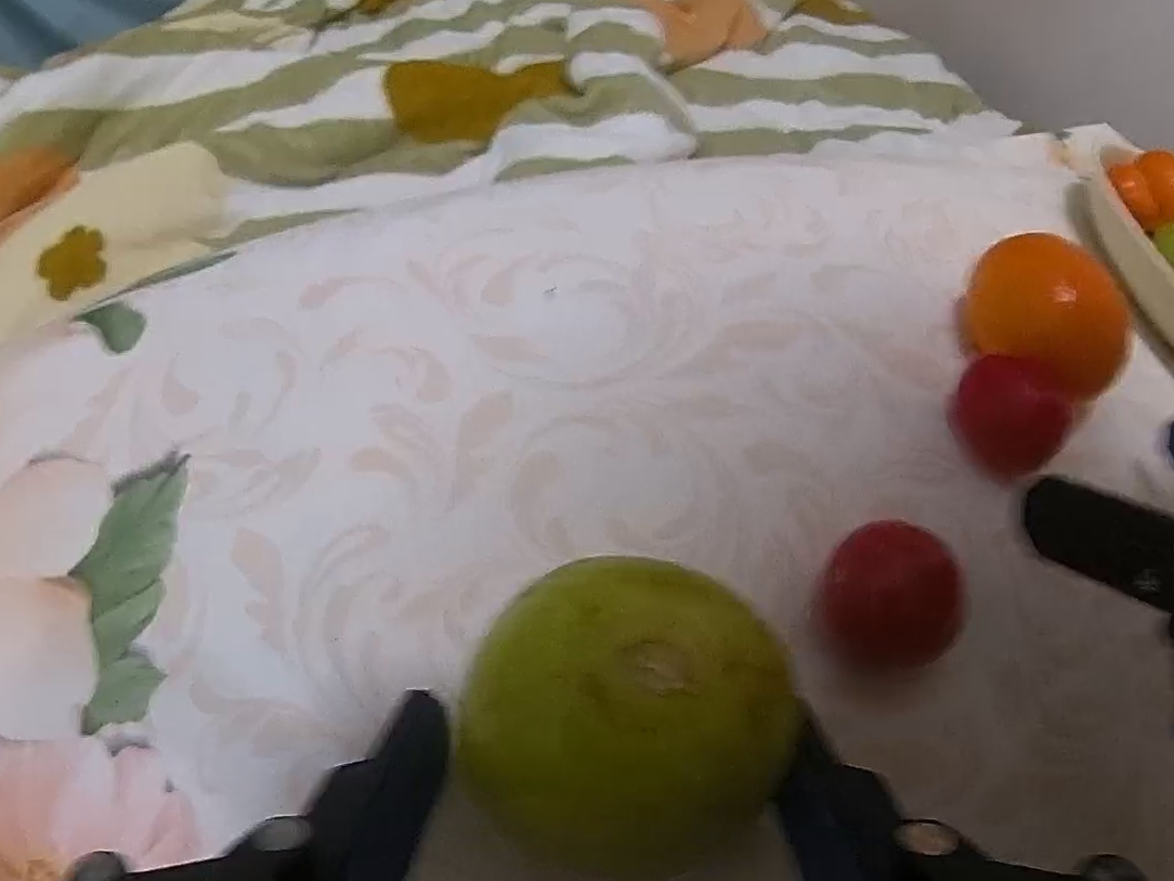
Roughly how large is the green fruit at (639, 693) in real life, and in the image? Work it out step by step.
True size ≈ 4.8 cm
Edge pixels: (556, 860), (700, 573)
Size in pixels = √((700 - 556)² + (860 - 573)²) = 321 px
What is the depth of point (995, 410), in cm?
15.2
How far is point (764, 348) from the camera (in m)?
0.174
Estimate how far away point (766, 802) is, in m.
0.097
